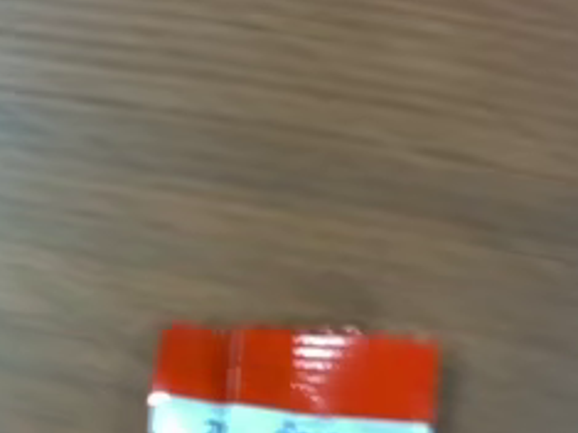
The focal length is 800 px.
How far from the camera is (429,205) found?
10.0 cm

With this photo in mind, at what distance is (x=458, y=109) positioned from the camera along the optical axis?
101mm

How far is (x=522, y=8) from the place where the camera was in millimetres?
102

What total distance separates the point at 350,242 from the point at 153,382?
0.029 m

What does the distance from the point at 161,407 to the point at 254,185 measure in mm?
29

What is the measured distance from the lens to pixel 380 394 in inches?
3.72

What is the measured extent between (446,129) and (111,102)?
0.133 feet

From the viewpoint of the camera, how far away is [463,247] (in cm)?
10.0

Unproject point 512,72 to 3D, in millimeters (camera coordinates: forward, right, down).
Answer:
(102, 26, -17)

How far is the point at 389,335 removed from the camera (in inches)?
3.86

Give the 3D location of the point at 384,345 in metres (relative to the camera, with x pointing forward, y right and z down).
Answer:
(0.095, 0.011, 0.015)

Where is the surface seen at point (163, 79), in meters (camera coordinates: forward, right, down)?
(0.099, -0.016, -0.017)

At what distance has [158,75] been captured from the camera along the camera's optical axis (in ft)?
0.325

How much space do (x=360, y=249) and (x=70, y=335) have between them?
0.122 feet

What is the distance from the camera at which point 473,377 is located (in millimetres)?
99

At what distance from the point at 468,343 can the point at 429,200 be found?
0.018 m

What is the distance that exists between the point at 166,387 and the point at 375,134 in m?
0.040

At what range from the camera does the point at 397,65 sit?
10.1 centimetres
